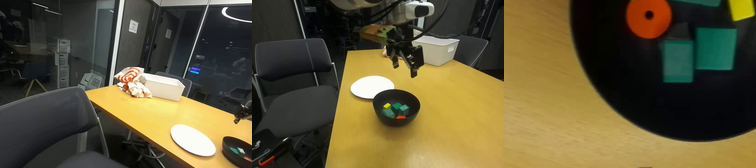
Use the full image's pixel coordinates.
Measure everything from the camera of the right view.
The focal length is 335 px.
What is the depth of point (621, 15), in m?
0.272
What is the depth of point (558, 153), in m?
0.359
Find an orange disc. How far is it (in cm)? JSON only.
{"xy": [660, 24], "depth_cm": 27.0}
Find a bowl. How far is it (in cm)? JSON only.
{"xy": [706, 112], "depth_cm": 29.2}
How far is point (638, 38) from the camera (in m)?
0.285
